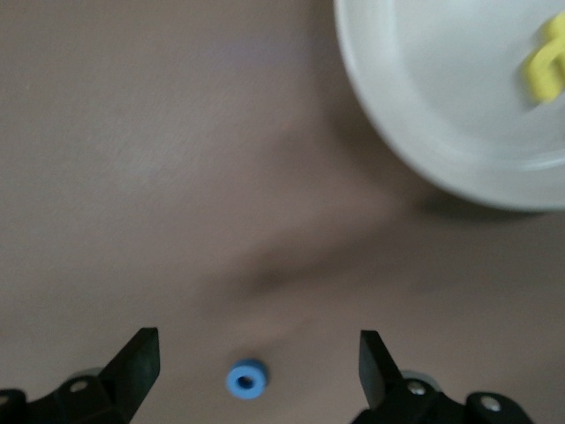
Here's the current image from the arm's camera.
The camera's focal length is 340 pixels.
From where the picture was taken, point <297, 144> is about 7.4 inches away.
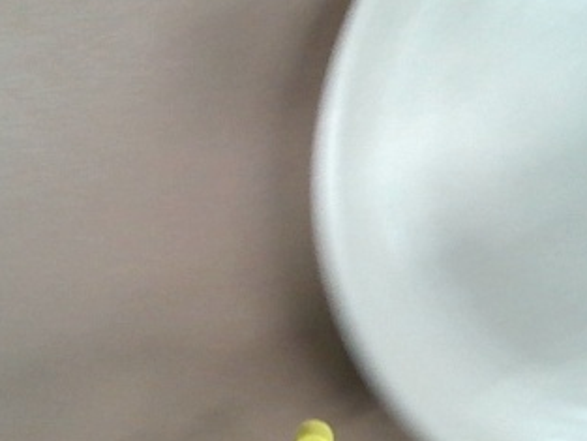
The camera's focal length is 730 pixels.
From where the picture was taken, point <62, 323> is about 8.0 inches away.
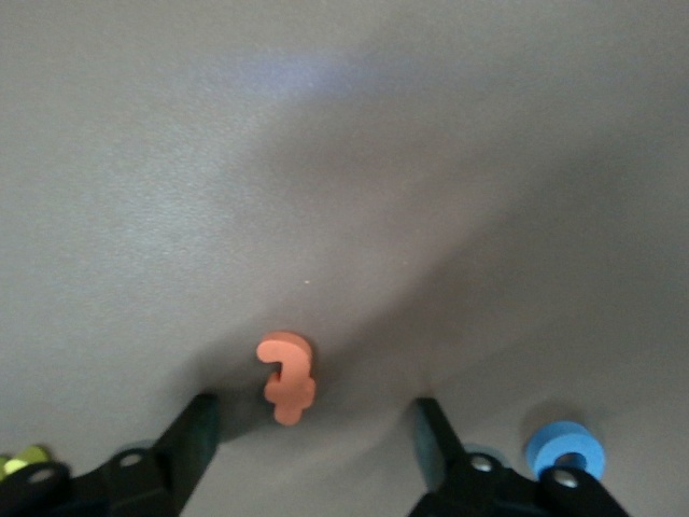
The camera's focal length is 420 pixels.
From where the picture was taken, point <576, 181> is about 5.1 inches away.
